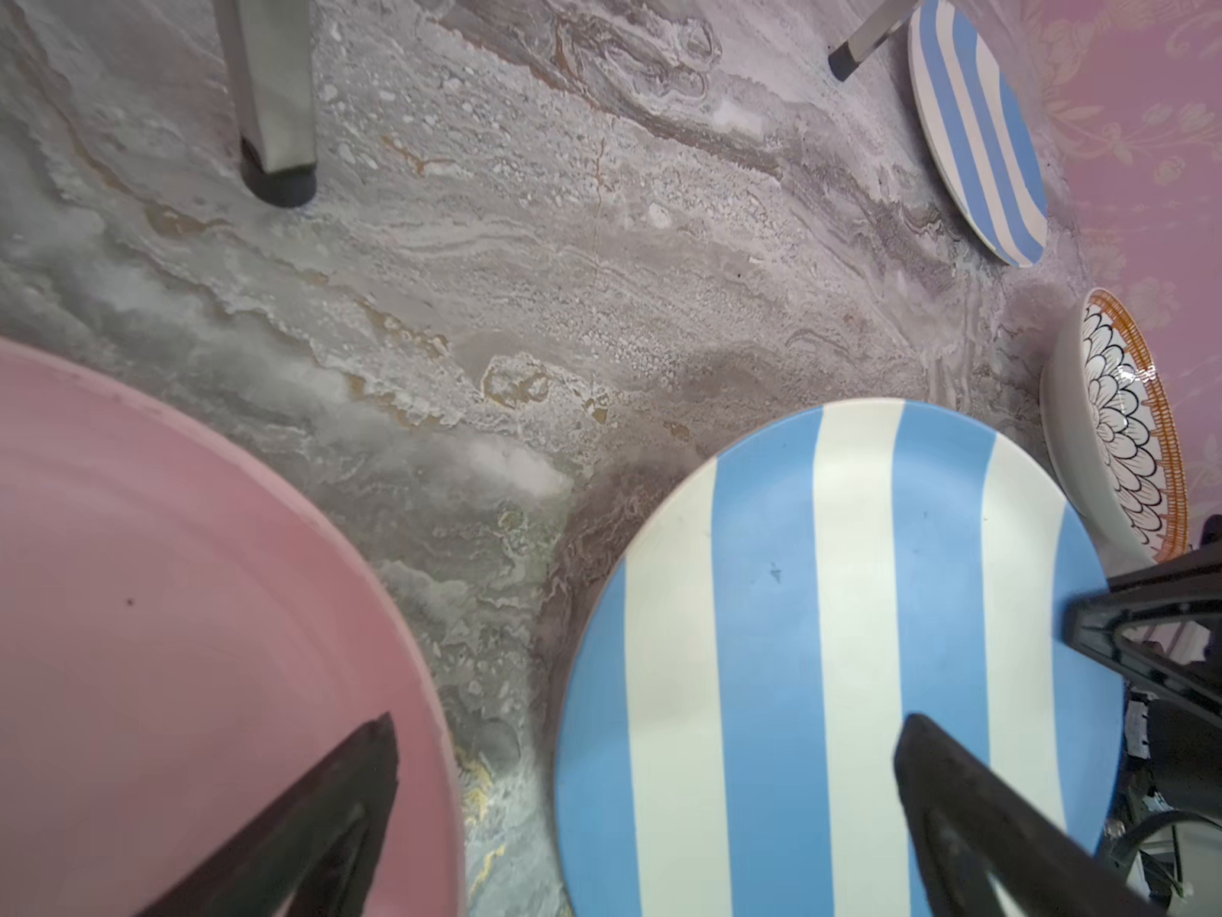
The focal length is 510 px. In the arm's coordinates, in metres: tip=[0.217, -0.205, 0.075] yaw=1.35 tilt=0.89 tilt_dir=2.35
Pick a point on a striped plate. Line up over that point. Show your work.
Striped plate: pixel (856, 636)
Spot straight below the gripper: (524, 688)
Error right in the picture: about 0.100 m
Error up in the picture: about 0.011 m
Picture right, in the arm's axes = (cos(yaw), sin(yaw)) = (cos(1.35), sin(1.35)) = (0.219, 0.976)
Picture up, in the arm's axes = (-sin(yaw), cos(yaw)) = (-0.976, 0.219)
Move = error right * picture right + error up * picture up = 0.100 * (0.219, 0.976) + 0.011 * (-0.976, 0.219) = (0.011, 0.100) m
New position = tip + move = (0.217, -0.205) + (0.011, 0.100) = (0.228, -0.105) m
Length of the move = sqrt(0.011^2 + 0.100^2) = 0.101 m
Lined up before the move (within 0.02 m)? 0.101 >= 0.02, so no
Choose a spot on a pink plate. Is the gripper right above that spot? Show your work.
Pink plate: pixel (119, 594)
Spot straight below the gripper: (524, 688)
Error right in the picture: about -0.086 m
Error up in the picture: about 0.025 m
Picture right, in the arm's axes = (cos(yaw), sin(yaw)) = (cos(1.35), sin(1.35)) = (0.219, 0.976)
Picture up, in the arm's axes = (-sin(yaw), cos(yaw)) = (-0.976, 0.219)
Move = error right * picture right + error up * picture up = -0.086 * (0.219, 0.976) + 0.025 * (-0.976, 0.219) = (-0.043, -0.078) m
New position = tip + move = (0.217, -0.205) + (-0.043, -0.078) = (0.174, -0.283) m
Length of the move = sqrt((-0.043)^2 + (-0.078)^2) = 0.089 m
Lined up (within 0.02 m)? 0.089 >= 0.02, so no
